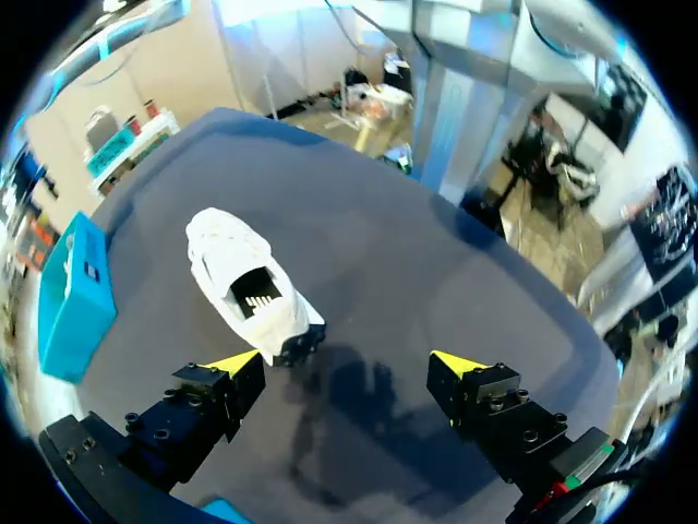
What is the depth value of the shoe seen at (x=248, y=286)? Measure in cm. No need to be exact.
about 28 cm

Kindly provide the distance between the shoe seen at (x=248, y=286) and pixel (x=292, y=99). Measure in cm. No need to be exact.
about 256 cm

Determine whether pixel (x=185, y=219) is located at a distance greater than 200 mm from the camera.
yes

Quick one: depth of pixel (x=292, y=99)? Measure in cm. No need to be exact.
about 198 cm

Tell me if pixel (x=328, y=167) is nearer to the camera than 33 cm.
no

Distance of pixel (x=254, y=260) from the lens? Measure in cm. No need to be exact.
about 24 cm

